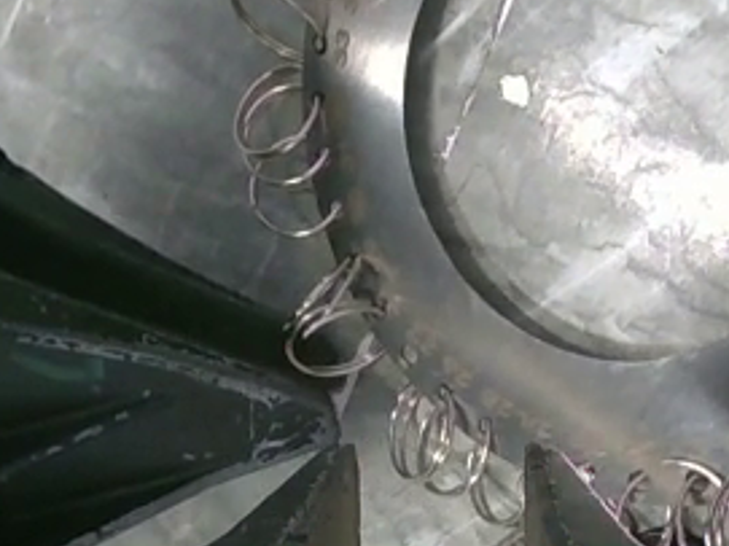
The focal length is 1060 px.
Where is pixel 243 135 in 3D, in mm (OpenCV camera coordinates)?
(-27, -31, 247)

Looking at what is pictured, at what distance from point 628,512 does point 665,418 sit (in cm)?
2.1

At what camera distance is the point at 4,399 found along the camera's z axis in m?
0.204

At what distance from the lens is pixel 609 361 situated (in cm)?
19.4

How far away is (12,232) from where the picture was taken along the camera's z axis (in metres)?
0.209

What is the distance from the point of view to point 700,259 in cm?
18.0

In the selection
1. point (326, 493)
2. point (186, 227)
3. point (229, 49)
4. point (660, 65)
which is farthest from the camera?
point (186, 227)

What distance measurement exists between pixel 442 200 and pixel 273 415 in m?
0.055

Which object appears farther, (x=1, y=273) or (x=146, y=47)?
(x=146, y=47)

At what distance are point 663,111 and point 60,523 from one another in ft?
0.461

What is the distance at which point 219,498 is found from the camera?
28.2 centimetres

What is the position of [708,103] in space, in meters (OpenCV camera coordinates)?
(0.058, -0.028, 0.174)

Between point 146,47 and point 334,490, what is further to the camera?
point 146,47

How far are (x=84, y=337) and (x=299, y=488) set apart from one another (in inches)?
3.36

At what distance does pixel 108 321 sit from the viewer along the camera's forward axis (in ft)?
0.665

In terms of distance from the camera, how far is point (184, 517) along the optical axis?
0.293 metres

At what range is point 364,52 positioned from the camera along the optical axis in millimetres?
220

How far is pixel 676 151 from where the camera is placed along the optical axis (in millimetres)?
180

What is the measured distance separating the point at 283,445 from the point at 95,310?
4.7 centimetres

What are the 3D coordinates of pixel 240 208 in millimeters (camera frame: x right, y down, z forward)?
(-28, -15, 253)

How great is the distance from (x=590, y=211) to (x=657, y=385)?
3.4 centimetres

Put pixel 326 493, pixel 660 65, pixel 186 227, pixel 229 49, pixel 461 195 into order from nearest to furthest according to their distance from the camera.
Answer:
pixel 326 493
pixel 660 65
pixel 461 195
pixel 229 49
pixel 186 227

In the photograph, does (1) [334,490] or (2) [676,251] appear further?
(2) [676,251]
